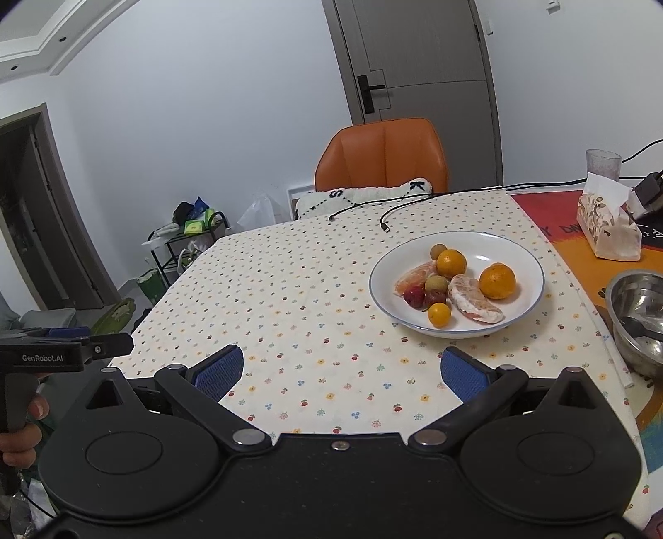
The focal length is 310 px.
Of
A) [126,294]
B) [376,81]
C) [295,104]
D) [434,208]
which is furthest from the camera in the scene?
[126,294]

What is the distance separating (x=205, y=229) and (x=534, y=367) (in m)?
1.992

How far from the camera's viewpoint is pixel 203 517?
1.32 inches

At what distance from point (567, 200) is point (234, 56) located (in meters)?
1.886

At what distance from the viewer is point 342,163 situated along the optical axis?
1.040m

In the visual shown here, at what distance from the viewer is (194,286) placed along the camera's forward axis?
1.816ft

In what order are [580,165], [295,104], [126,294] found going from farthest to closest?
[126,294], [295,104], [580,165]

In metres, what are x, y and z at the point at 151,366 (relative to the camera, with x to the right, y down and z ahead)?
(-0.270, 0.131, 0.368)

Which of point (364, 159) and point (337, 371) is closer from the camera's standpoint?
point (337, 371)

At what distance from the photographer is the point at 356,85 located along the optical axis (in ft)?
5.009

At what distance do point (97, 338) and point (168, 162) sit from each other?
2.150 metres

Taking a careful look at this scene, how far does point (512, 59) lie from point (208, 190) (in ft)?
6.636

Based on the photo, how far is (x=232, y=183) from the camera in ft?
6.298

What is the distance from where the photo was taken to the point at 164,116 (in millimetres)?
1674

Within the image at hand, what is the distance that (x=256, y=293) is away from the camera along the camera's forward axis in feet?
1.560

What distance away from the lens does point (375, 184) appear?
40.98 inches

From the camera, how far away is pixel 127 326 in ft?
6.373

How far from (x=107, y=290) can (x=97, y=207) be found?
2.519ft

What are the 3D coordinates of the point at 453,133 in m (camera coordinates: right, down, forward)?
(0.665, -0.834, 1.611)

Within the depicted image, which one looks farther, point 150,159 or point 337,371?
point 150,159

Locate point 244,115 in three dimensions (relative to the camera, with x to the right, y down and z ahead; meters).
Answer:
(-0.598, -0.984, 1.673)

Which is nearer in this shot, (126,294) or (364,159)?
(364,159)

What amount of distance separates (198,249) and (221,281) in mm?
1550
